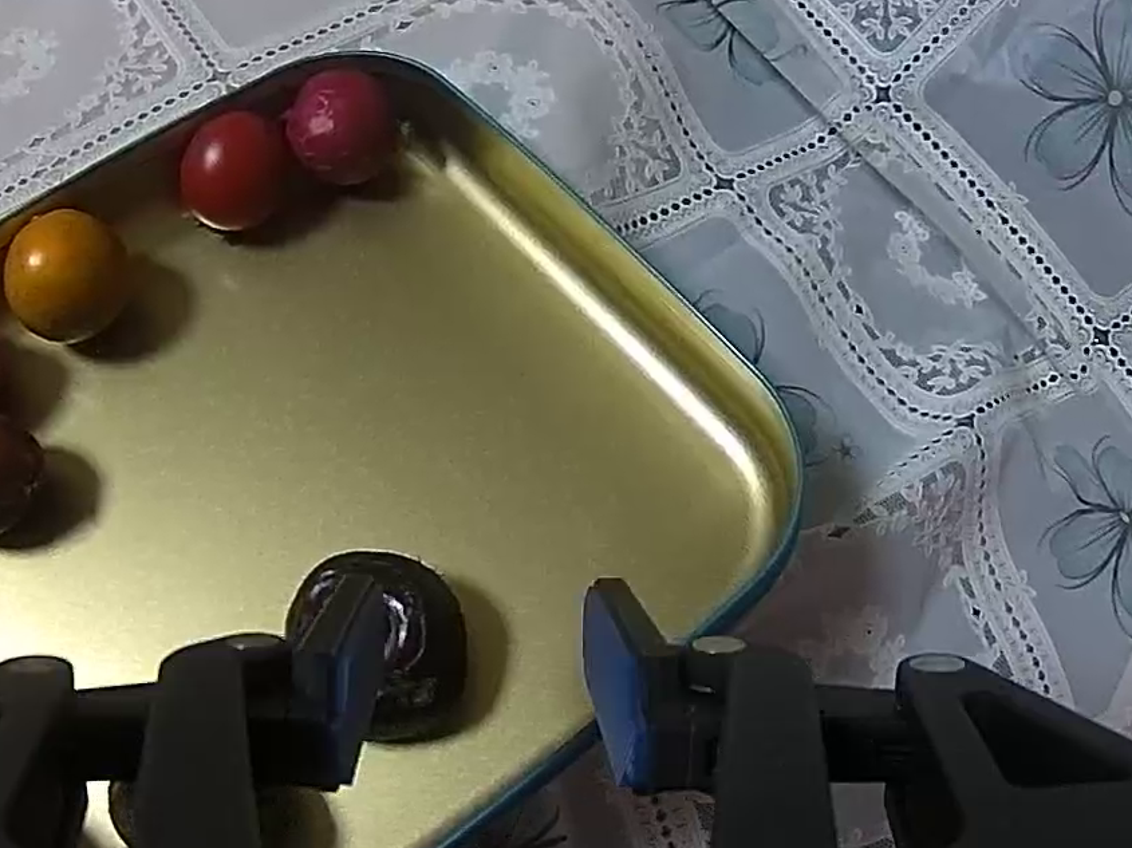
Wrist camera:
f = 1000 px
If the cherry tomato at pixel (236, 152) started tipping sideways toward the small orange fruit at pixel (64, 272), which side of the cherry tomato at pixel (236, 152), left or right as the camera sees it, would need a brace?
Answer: left
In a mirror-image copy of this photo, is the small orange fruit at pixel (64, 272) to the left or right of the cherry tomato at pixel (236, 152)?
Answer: right
